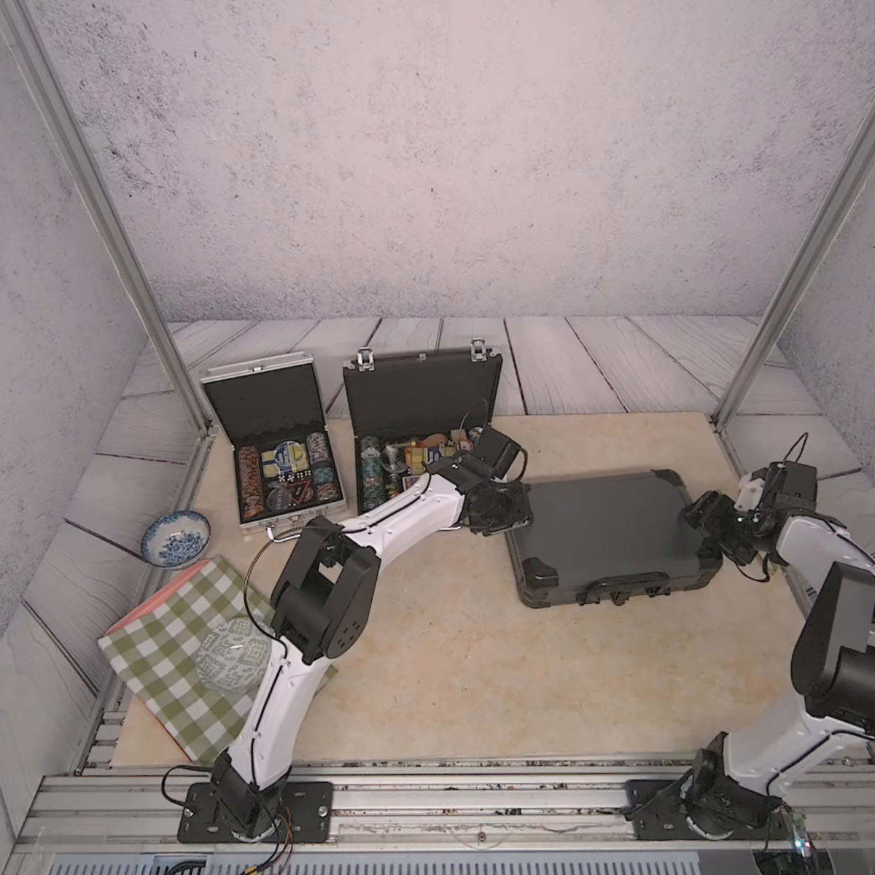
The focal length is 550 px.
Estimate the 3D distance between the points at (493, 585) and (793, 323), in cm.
74.7
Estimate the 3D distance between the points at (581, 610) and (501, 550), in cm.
17.4
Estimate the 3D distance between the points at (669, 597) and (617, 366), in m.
0.49
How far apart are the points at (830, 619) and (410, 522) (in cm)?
40.9
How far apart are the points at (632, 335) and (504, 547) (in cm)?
50.5
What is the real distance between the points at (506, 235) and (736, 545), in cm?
62.4
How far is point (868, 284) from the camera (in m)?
0.85
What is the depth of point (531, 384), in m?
1.20
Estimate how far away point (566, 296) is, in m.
1.05
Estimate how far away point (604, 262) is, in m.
1.00
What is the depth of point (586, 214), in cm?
93.0
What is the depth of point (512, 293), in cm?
104.2
